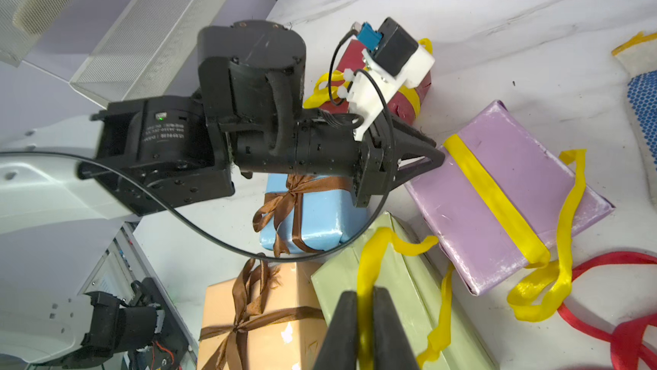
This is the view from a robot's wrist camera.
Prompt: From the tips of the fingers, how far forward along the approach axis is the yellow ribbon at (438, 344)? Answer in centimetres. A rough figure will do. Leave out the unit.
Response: 7

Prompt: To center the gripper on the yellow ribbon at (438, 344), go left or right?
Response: right

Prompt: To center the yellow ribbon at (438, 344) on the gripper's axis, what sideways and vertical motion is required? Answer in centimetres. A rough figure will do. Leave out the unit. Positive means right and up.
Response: (7, -15)

